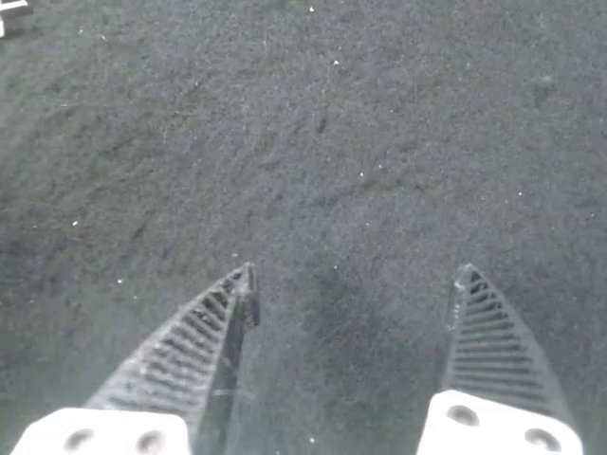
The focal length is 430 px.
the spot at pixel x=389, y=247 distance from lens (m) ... 0.156
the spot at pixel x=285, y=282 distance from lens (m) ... 0.154
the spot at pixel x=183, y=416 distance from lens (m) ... 0.079
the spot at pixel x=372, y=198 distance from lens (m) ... 0.159
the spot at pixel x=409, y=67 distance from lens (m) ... 0.169
